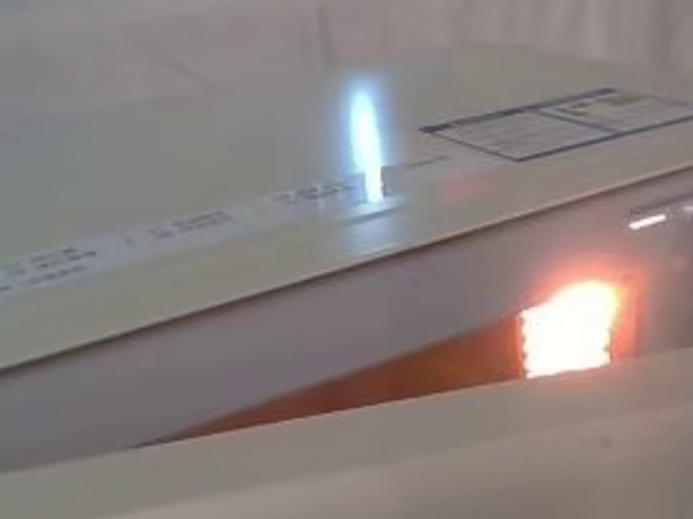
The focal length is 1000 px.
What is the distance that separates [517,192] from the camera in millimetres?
283

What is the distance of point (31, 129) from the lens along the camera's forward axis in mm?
485

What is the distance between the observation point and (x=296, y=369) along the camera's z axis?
248 millimetres

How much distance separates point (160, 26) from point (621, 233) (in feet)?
1.10

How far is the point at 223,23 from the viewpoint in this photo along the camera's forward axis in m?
0.56

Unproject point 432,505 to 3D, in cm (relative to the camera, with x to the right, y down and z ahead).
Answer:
(1.5, 4.1, 16.7)

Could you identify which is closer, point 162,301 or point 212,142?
point 162,301

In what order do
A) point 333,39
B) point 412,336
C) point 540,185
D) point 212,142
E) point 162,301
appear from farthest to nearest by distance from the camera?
point 333,39 > point 212,142 > point 540,185 > point 412,336 > point 162,301

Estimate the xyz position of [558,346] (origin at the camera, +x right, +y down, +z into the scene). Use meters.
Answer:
(0.062, 0.026, 0.289)

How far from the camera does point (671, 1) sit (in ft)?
2.27

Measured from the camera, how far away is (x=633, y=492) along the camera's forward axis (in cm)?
16.9

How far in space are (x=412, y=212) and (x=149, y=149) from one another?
15.3 centimetres

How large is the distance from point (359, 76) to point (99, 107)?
0.13 meters

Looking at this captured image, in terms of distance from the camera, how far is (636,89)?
39.3cm

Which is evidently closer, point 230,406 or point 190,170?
point 230,406

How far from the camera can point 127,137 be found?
43.4cm

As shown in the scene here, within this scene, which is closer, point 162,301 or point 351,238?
point 162,301

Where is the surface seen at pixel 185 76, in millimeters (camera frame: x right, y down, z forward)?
(-85, -98, 556)

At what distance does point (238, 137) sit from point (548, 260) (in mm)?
168

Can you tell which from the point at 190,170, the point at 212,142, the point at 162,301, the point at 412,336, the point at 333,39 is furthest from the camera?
the point at 333,39

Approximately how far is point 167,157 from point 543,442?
246mm

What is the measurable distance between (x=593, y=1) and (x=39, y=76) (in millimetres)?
359

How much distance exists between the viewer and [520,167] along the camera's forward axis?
1.001 ft
